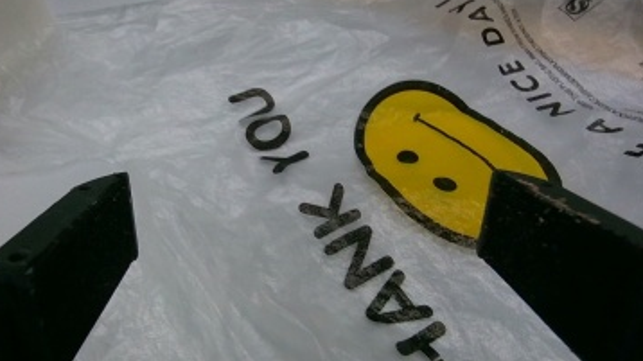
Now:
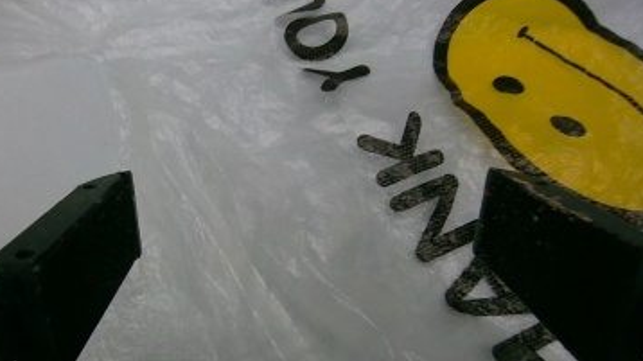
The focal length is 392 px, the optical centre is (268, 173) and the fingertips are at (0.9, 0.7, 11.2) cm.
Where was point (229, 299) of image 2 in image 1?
[213, 325]
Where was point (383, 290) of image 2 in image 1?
[321, 310]
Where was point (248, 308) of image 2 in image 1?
[227, 330]
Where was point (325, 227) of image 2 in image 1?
[278, 269]
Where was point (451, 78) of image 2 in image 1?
[367, 155]
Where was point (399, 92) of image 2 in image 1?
[329, 169]
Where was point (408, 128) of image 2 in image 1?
[334, 195]
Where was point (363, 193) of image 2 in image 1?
[305, 244]
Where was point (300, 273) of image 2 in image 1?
[260, 302]
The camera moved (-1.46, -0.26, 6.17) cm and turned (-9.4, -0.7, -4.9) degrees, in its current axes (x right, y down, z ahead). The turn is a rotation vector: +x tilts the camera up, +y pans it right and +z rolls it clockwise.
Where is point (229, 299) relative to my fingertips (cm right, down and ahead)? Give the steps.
Match in image 1: (213, 325)
Lens distortion: small
With the camera's turn undone = (213, 325) rotated by (9.4, 0.7, 4.9) degrees = (211, 250)
Disparity in y = 250 - 299 = -49 px
Pixels from centre = 250 - 173 = 77 px
Depth = (focal length * move down - pixels from centre * move ahead) / disparity = (392 * (-0.26) - 77 * 6.17) / (-49) = (-101.92 - 475.09) / (-49) = -577.01 / (-49) = 11.8 cm
Right of the camera = (x - centre x) * depth / focal length = (229 - 268) * 11.8 / 392 = -1.2 cm
Down from the camera = (y - centre y) * depth / focal length = (299 - 173) * 11.8 / 392 = 3.8 cm
From the fingertips = (right, down, depth) - fingertips = (-1.2, 3.8, 11.8) - (0.9, 0.7, 11.2) = (-2.1, 3.1, 0.6) cm
Is that point where the fingertips would close? no
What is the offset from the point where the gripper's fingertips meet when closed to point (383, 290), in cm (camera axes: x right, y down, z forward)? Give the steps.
Match in image 1: (321, 310)
Lens distortion: small
With the camera's turn undone = (321, 310) rotated by (9.4, 0.7, 4.9) degrees = (315, 245)
Disparity in x = 315 - 383 = -68 px
Pixels from centre = 315 - 268 = 47 px
Depth = (focal length * move right - pixels from centre * move ahead) / disparity = (392 * (-1.46) - 47 * 6.17) / (-68) = (-572.32 - 289.99) / (-68) = -862.31 / (-68) = 12.7 cm
Right of the camera = (x - centre x) * depth / focal length = (383 - 268) * 12.7 / 392 = 3.7 cm
Down from the camera = (y - centre y) * depth / focal length = (290 - 173) * 12.7 / 392 = 3.8 cm
From the fingertips = (right, down, depth) - fingertips = (3.7, 3.8, 12.7) - (0.9, 0.7, 11.2) = (2.8, 3.1, 1.5) cm
Is that point where the fingertips would close? no
